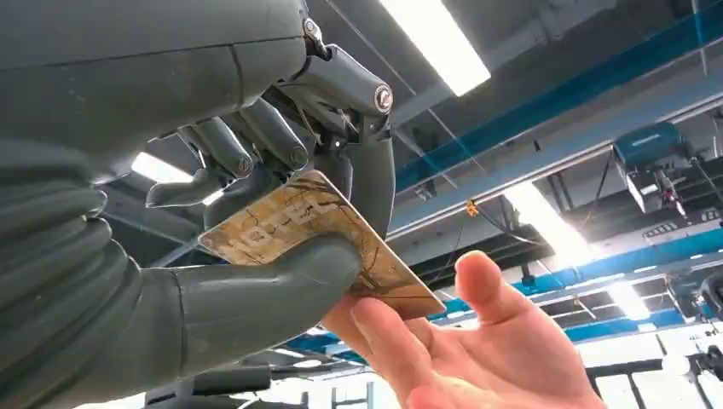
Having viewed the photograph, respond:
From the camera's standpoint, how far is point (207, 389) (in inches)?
19.16

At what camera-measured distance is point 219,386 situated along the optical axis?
0.497 m

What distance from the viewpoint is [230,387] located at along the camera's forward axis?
505mm

